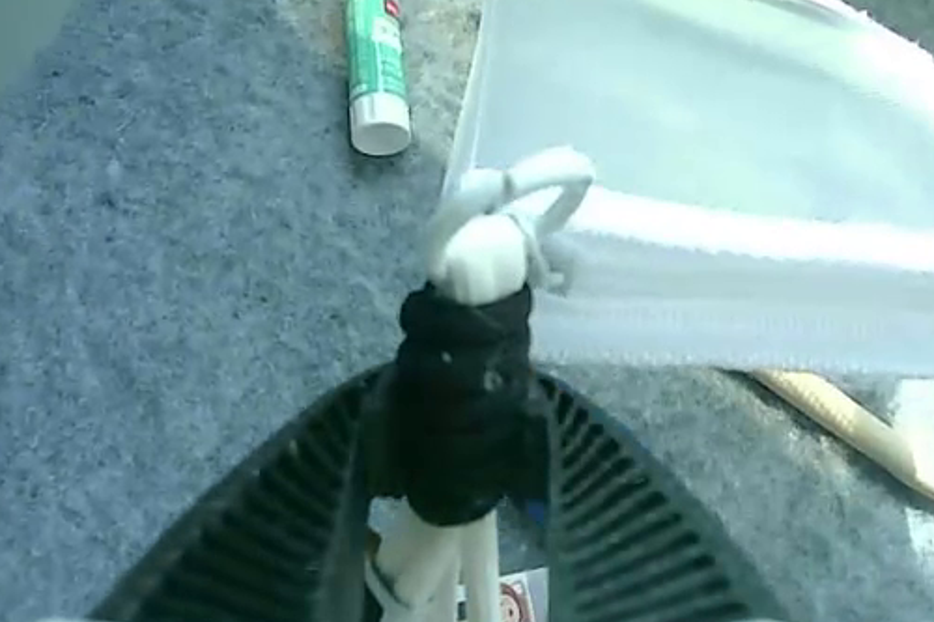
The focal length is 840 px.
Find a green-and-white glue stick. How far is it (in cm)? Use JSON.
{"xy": [374, 51], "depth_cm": 28.8}
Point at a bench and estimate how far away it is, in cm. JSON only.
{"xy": [131, 340], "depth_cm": 25.9}
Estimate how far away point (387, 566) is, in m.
0.12
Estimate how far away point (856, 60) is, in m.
0.31
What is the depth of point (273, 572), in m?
0.09
